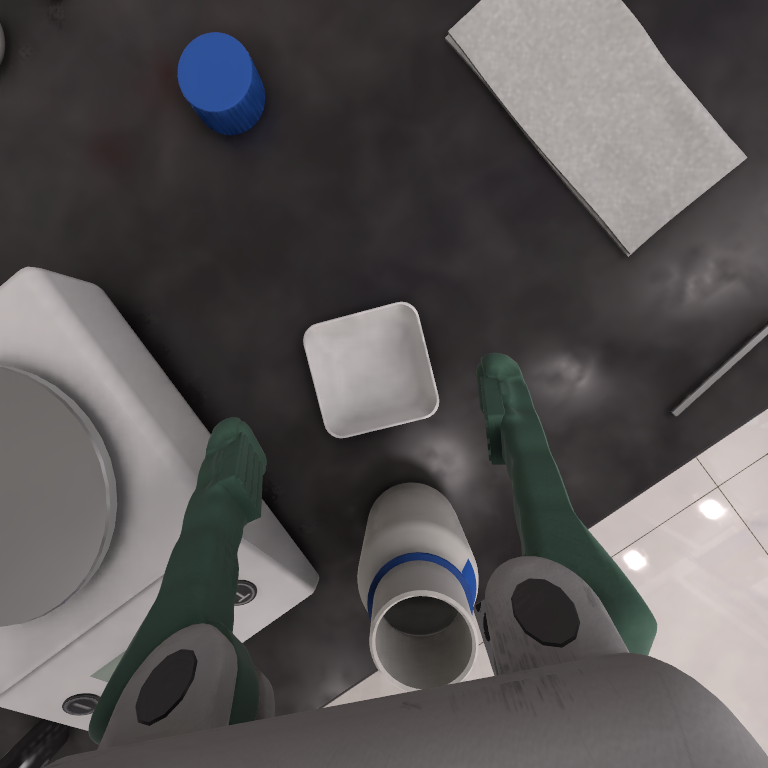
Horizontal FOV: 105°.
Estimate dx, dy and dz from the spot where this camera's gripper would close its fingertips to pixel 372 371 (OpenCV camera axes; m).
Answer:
(0.000, -0.022, 0.081)

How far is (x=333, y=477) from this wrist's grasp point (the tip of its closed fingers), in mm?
109

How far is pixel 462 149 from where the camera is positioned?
20.9cm

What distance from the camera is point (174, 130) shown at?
0.22 metres

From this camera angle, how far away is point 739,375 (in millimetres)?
207

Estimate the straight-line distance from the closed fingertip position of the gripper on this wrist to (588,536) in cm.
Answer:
9.3

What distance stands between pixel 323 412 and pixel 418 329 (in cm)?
8.5

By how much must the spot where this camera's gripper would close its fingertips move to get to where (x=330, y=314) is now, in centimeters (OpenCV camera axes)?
(-3.1, -6.4, 8.3)

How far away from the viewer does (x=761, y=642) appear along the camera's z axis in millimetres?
1044

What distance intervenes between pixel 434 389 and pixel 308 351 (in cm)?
8.9

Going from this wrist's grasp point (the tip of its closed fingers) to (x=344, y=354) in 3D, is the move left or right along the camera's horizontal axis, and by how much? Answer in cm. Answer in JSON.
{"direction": "left", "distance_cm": 2.1}

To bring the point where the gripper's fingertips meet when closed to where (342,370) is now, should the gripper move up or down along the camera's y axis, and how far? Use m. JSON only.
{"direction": "up", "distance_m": 0.023}

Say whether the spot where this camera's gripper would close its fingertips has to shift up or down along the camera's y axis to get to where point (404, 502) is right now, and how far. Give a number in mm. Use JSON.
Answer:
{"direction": "down", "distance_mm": 61}

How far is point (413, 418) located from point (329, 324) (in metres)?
0.09

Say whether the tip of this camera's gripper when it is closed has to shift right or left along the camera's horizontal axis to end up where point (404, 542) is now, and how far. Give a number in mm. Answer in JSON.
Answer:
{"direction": "right", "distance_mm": 19}

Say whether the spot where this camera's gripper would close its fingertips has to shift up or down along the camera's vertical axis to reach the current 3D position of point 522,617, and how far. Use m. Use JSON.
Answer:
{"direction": "down", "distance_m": 0.024}

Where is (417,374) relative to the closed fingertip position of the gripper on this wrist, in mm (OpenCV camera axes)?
(32, -20, 74)

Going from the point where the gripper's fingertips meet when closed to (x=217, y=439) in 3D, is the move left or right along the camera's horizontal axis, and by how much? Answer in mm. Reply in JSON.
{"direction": "left", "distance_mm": 59}

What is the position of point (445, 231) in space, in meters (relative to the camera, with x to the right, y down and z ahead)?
(0.044, -0.110, 0.212)

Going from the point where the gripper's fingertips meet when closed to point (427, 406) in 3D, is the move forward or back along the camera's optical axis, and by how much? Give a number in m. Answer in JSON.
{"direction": "forward", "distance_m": 0.068}
